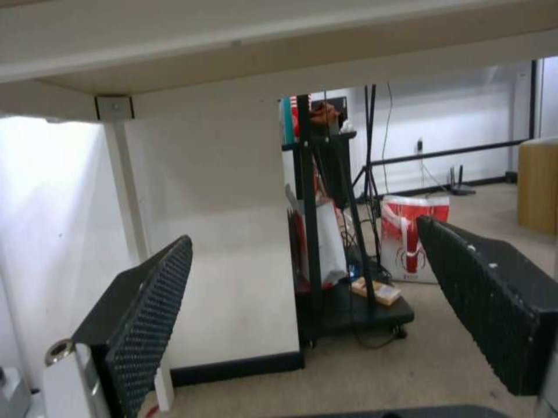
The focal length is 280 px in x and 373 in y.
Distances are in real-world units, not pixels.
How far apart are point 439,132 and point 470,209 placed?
85.1 centimetres

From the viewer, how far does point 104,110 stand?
68.3 centimetres

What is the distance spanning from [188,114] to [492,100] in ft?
10.684

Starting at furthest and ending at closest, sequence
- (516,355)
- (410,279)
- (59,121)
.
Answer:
(410,279)
(59,121)
(516,355)

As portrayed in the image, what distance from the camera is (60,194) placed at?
0.881 m

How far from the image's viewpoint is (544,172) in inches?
66.92

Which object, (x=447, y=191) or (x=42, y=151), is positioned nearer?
(x=42, y=151)

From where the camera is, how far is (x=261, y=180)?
2.901 feet

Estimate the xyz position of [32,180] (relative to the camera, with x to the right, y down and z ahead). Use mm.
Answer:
(-767, -77, 873)

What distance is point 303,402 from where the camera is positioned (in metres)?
0.865

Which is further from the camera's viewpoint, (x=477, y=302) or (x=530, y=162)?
(x=530, y=162)

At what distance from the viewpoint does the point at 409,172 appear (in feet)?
9.805

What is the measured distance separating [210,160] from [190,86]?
0.198 meters

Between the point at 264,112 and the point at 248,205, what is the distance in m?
0.220

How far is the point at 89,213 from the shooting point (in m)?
0.894

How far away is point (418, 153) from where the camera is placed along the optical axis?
9.687ft

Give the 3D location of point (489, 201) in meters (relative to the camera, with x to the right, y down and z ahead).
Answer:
(1.856, -0.082, 2.467)
